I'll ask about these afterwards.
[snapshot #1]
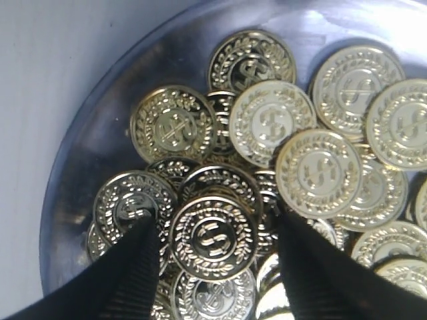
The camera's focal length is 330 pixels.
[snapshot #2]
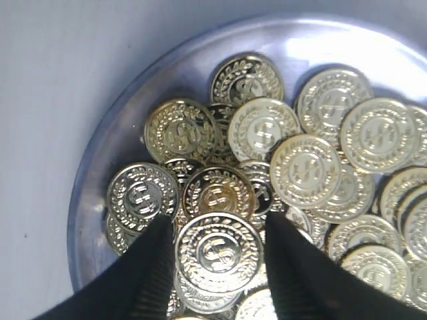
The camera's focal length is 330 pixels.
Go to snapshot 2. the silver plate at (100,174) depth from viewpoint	0.155 metres
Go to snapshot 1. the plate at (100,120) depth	0.128 metres
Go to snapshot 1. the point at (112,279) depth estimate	0.078 metres
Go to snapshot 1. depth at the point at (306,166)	0.128 metres
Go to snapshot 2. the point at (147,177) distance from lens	0.156 metres
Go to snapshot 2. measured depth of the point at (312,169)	0.154 metres
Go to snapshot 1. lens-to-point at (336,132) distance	0.128 metres
